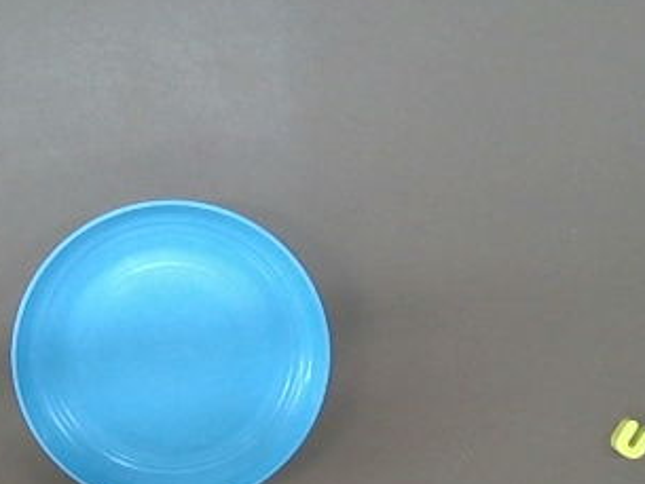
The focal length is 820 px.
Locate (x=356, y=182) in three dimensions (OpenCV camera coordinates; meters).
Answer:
(0.020, -0.037, 0.539)

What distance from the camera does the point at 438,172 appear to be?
0.55 metres

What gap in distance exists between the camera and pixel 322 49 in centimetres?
52.8

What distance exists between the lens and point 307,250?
0.54 meters

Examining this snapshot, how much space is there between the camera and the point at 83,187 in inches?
19.83

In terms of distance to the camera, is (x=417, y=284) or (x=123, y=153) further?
(x=417, y=284)

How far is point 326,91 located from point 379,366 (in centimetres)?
18.1

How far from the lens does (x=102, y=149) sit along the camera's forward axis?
0.51 m

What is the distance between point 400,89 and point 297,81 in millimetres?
66

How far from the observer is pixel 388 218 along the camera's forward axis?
545mm

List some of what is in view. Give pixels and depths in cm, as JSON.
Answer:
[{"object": "blue plate", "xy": [170, 354], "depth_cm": 51.5}]

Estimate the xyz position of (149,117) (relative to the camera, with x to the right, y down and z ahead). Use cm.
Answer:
(-10.8, -7.8, 50.9)

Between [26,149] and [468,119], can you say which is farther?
[468,119]

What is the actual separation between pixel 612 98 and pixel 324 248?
208 mm

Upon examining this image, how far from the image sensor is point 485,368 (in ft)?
1.86

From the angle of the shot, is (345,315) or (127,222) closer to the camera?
(127,222)

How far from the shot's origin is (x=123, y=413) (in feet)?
1.68

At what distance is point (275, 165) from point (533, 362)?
0.22 metres
